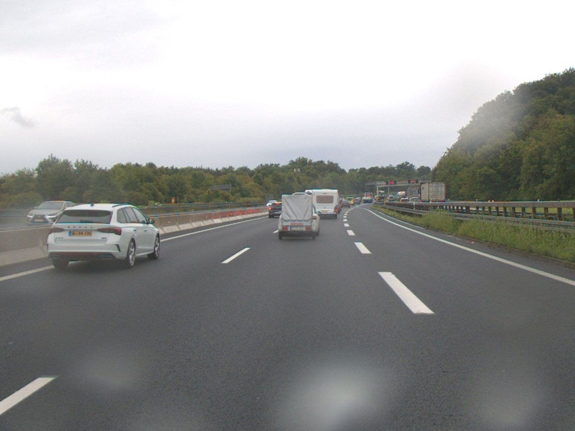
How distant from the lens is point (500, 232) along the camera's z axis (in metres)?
25.6

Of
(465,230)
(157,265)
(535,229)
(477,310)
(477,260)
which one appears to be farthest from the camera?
(465,230)

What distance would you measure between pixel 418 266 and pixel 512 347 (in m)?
9.72

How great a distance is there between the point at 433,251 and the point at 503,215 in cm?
368

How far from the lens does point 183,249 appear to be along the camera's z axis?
77.9 ft

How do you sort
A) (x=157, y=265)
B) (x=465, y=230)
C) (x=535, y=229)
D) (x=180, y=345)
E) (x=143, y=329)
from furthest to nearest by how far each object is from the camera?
(x=465, y=230) → (x=535, y=229) → (x=157, y=265) → (x=143, y=329) → (x=180, y=345)

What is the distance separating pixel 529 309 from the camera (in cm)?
1028

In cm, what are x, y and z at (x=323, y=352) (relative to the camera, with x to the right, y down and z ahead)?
(37, 135, 735)

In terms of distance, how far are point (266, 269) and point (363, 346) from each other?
8.96 metres

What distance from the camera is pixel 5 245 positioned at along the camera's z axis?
17.2 metres

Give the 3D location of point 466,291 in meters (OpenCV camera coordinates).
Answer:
(3.09, 1.26, 12.15)

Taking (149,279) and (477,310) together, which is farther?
(149,279)

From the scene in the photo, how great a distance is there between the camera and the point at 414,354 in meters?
7.22

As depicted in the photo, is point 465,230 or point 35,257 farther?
point 465,230

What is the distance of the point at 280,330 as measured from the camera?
28.4 ft

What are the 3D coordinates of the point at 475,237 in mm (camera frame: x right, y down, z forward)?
(7868, 898, 29351)

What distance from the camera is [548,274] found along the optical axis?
1532cm

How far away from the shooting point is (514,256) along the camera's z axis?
20.4 m

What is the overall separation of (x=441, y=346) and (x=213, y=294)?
207 inches

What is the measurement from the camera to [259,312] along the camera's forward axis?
1003 cm

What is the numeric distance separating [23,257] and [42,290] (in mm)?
6057

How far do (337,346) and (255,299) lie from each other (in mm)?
3762

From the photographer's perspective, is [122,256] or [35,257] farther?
[35,257]
